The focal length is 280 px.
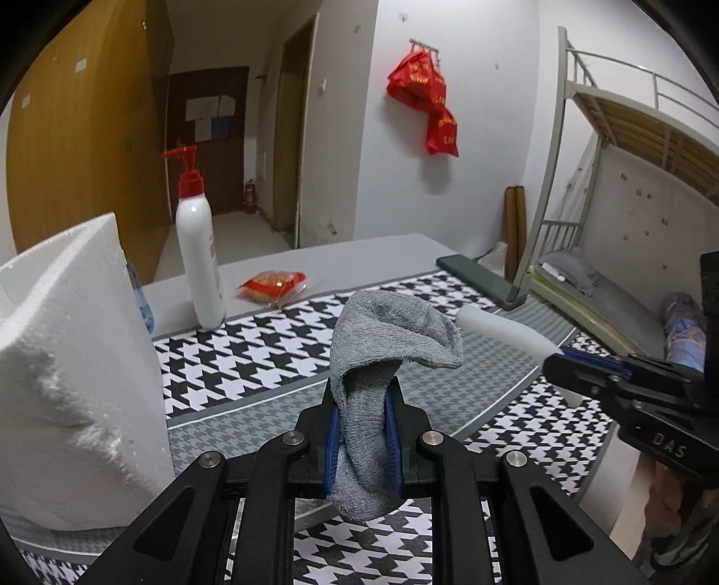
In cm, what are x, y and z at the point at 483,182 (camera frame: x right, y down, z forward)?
(86.5, -92.1, 167.3)

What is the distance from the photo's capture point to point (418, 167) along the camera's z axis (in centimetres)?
135.3

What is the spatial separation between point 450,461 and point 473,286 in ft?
1.300

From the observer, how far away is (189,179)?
0.210 m

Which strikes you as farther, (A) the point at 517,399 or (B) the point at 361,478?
(A) the point at 517,399

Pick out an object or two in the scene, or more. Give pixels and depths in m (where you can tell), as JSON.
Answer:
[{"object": "red-pump lotion bottle", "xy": [198, 243], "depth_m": 0.230}, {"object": "white foam block", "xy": [68, 383]}, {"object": "grey sock", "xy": [382, 351], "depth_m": 0.108}, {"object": "red snack packet", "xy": [272, 284], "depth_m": 0.336}]

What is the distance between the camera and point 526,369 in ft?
0.912

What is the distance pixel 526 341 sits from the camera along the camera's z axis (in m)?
0.146

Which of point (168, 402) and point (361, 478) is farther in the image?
point (168, 402)

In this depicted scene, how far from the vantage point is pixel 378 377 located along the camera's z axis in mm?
108

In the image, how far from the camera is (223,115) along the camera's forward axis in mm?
2476

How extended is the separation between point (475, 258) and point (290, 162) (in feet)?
6.300

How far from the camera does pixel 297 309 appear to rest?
0.333m

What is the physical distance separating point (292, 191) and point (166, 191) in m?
1.790

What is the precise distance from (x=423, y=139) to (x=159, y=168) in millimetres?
2764

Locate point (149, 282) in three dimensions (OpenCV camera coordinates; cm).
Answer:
(-158.2, -22.5, 161.0)

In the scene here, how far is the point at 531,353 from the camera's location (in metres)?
0.146

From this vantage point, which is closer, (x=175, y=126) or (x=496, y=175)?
(x=496, y=175)
